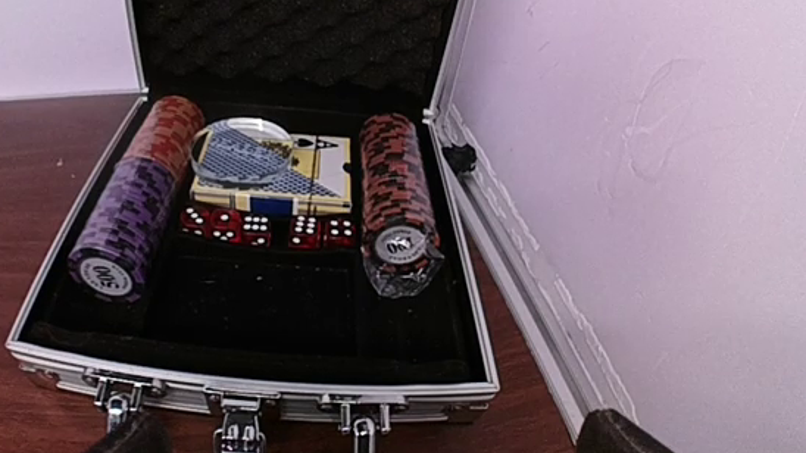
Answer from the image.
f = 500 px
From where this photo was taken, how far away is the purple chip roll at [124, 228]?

Seen from the camera, the purple chip roll at [124, 228] lies at a depth of 8.4 inches.

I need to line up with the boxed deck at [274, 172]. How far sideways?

The lateral move that lines the hand up with the boxed deck at [274, 172] is 2.1 inches left.

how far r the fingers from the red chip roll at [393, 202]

The straight-line distance between the gripper tips and the red chip roll at [393, 202] is 6.6 inches.

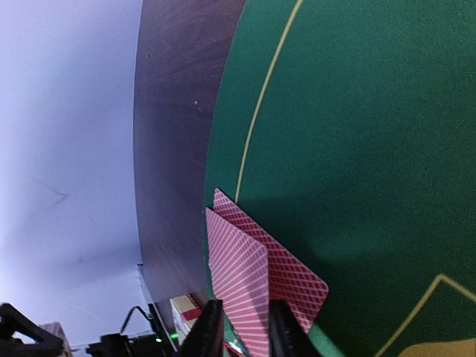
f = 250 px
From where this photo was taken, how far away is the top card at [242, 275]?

Seen from the camera, the top card at [242, 275] lies at a depth of 4.4 inches.

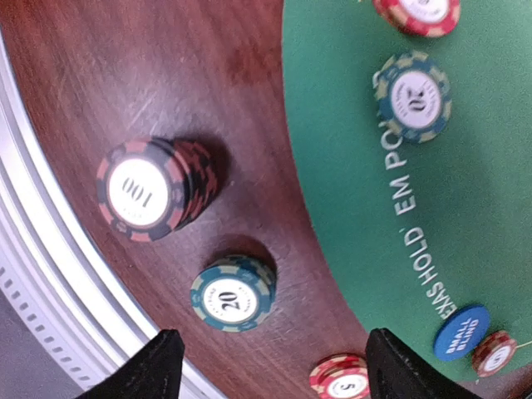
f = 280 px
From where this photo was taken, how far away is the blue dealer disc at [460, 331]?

Seen from the camera, the blue dealer disc at [460, 331] lies at a depth of 5.8 inches.

